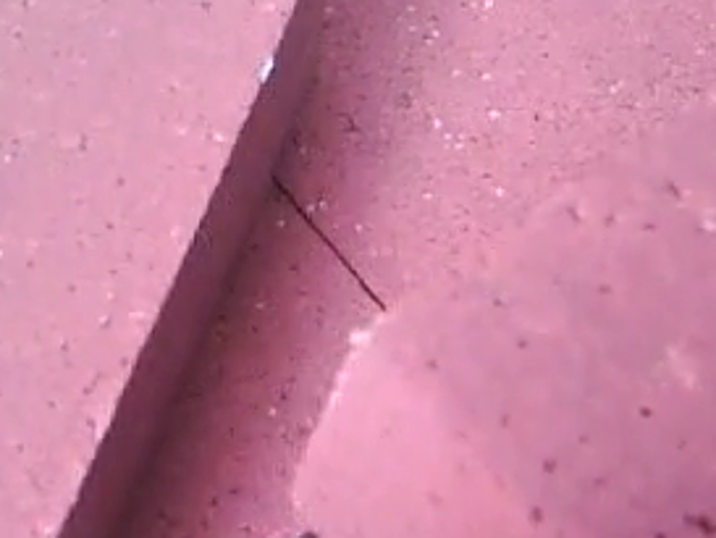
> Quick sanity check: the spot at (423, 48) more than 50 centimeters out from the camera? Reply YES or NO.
NO
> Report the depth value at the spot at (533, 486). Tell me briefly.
Close to 10.3 centimeters.
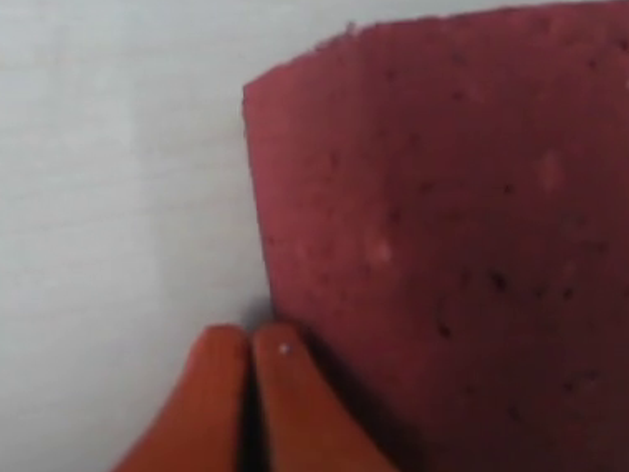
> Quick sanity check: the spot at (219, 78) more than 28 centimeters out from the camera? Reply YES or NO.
NO
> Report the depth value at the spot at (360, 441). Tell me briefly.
Close to 8.7 centimeters.
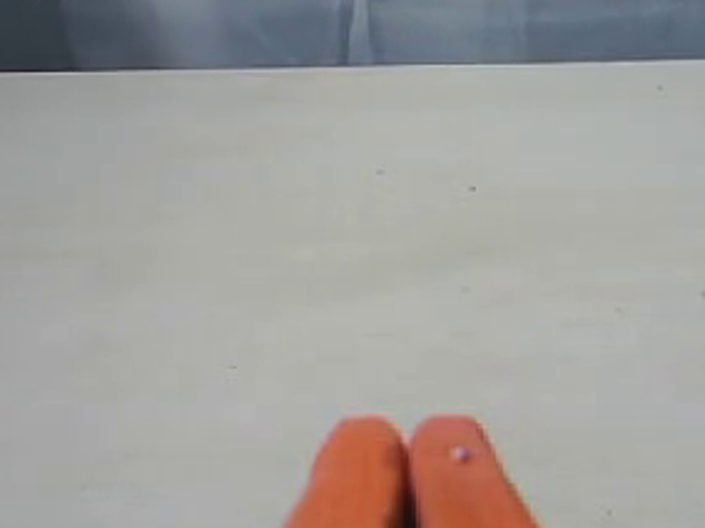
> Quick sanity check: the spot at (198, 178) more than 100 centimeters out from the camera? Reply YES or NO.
NO
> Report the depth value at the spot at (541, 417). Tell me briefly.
Close to 41.8 centimeters.
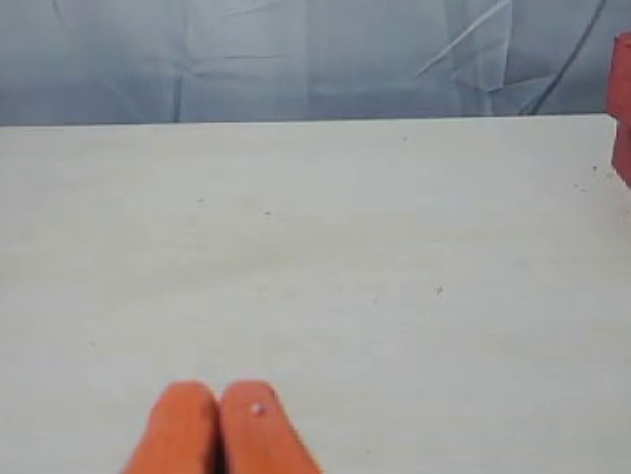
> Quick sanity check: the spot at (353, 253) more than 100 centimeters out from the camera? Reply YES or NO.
NO
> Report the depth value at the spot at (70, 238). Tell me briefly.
Close to 53.5 centimeters.
